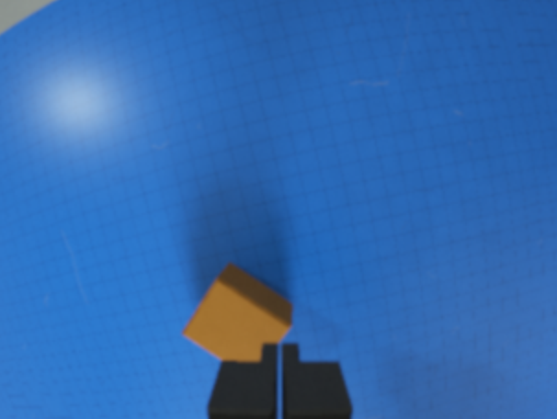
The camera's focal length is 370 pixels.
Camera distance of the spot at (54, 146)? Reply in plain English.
Maybe 18.2 cm.
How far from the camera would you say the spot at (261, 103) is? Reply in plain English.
It's about 17.5 cm away.
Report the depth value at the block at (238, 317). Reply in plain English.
Roughly 15.2 cm from the viewpoint.
